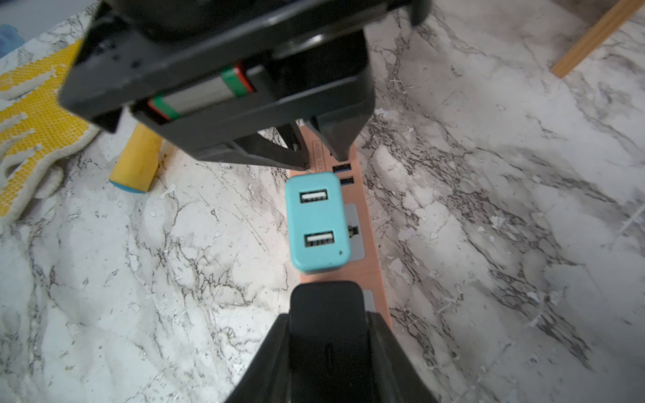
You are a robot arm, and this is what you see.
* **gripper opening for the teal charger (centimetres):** 2.5
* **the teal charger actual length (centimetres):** 4.0
